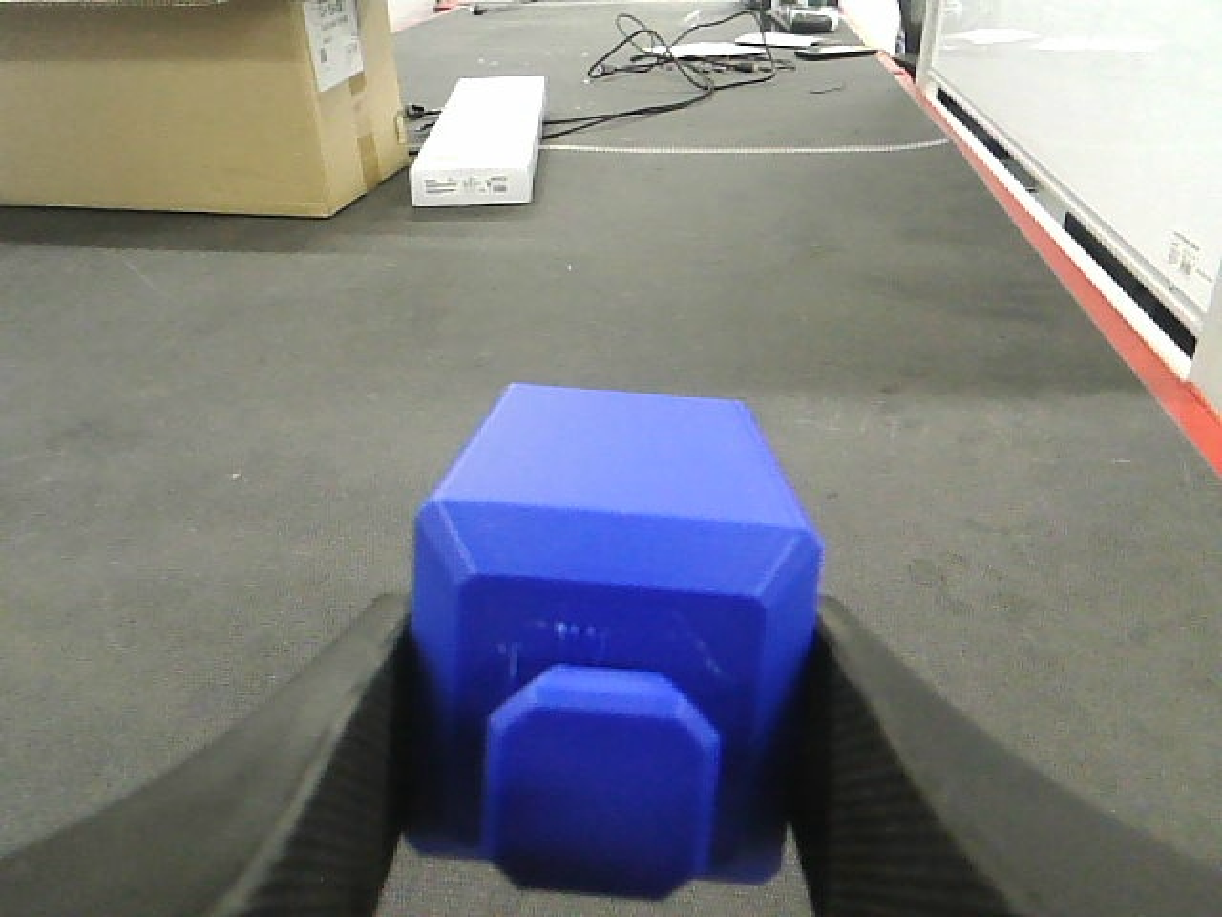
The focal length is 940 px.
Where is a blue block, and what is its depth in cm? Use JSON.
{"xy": [625, 533], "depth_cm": 10.3}
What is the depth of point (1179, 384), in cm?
68.5
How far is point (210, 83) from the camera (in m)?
1.016
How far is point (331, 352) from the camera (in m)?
0.768
